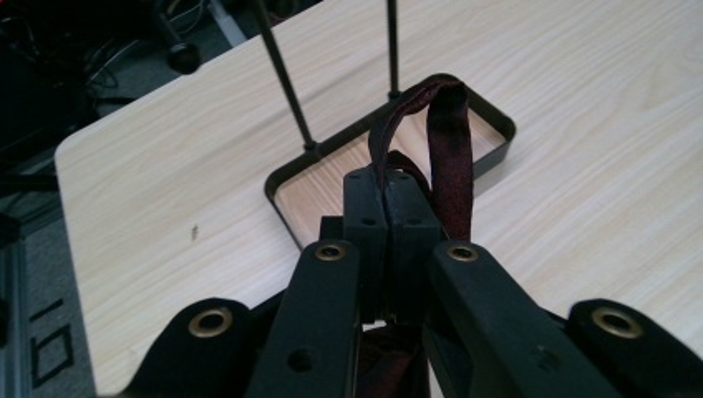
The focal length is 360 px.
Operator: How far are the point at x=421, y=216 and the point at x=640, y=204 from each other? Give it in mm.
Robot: about 273 mm
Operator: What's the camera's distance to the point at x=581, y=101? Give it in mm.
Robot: about 325 mm
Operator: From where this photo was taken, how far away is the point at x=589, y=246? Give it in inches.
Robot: about 10.3 in
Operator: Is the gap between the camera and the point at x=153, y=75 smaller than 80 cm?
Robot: no
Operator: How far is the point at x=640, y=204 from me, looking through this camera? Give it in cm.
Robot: about 27.1 cm
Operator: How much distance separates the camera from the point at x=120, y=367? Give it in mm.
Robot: about 274 mm
